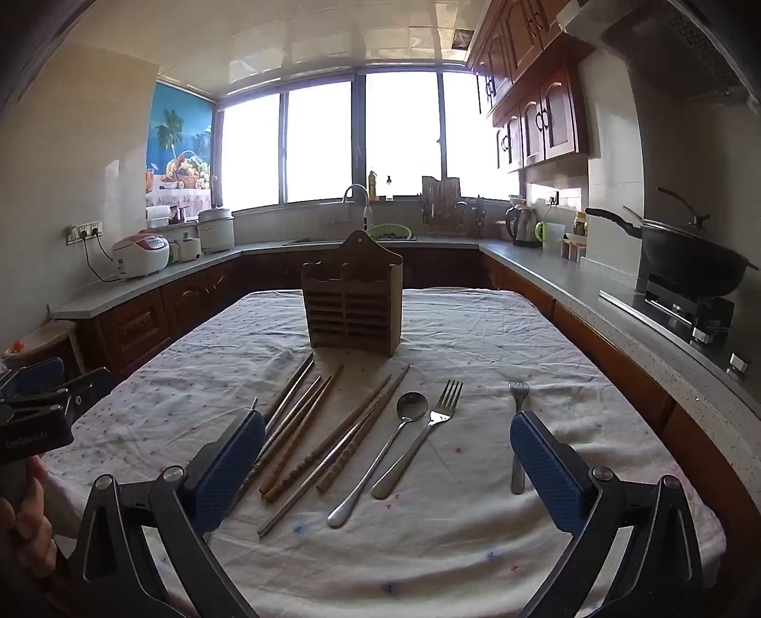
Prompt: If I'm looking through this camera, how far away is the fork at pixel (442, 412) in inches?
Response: around 12.4 inches

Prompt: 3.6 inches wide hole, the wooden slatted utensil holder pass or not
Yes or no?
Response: no

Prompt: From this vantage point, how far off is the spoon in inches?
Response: around 12.8 inches

